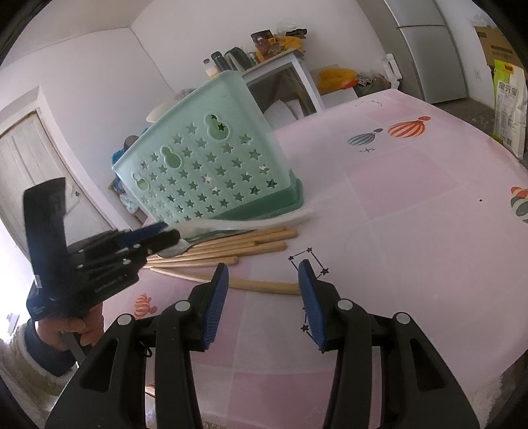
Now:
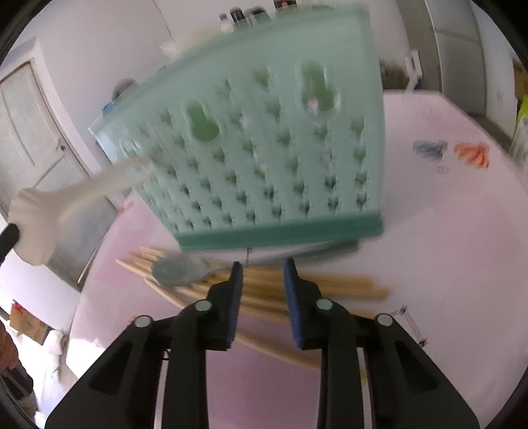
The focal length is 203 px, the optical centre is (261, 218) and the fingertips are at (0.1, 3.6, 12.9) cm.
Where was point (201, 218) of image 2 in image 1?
[182, 216]
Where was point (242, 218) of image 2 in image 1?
[205, 211]
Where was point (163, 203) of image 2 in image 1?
[160, 210]
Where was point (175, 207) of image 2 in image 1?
[167, 212]
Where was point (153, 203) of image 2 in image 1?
[154, 211]
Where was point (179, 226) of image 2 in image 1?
[170, 224]
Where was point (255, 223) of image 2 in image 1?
[213, 212]
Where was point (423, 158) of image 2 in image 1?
[354, 146]
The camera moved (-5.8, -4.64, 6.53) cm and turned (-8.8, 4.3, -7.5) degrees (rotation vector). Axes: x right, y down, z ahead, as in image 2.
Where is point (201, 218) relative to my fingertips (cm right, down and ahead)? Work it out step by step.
In image 1: (182, 216)
Lens distortion: small
With the camera's turn undone = (182, 216) rotated by (8.8, -4.3, 7.5) degrees = (165, 172)
Parallax in y = 172 − 218 = -46 px
Pixels from centre = 172 − 218 = -46 px
Depth = (focal length × move down − pixels from centre × move ahead) ÷ parallax = (203 × (-4.64) − (-46) × 6.53) ÷ (-46) = (-941.92 − (-300.38)) ÷ (-46) = -641.54 ÷ (-46) = 13.9 cm
Right of the camera ≈ -4.3 cm
Down from the camera ≈ 0.0 cm
Offset = (right, down, depth) − fingertips = (-4.3, 0.0, 13.9) − (0.1, 3.6, 12.9) = (-4.4, -3.6, 1.0) cm
Would the fingertips close on that exact spot? no
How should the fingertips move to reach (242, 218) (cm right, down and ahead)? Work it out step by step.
In image 1: (205, 211)
Lens distortion: small
With the camera's turn undone = (205, 211) rotated by (8.8, -4.3, 7.5) degrees = (190, 170)
Parallax in x = 190 − 242 = -52 px
Pixels from centre = 190 − 261 = -71 px
Depth = (focal length × move right − pixels from centre × move ahead) ÷ parallax = (203 × (-5.8) − (-71) × 6.53) ÷ (-52) = (-1177.4 − (-463.63)) ÷ (-52) = -713.77 ÷ (-52) = 13.7 cm
Right of the camera = (x − centre x) × depth ÷ focal length = (242 − 261) × 13.7 ÷ 203 = -1.3 cm
Down from the camera = (y − centre y) × depth ÷ focal length = (218 − 218) × 13.7 ÷ 203 = 0.0 cm
Offset = (right, down, depth) − fingertips = (-1.3, 0.0, 13.7) − (0.1, 3.6, 12.9) = (-1.4, -3.6, 0.8) cm
Would the fingertips close on that exact spot? no
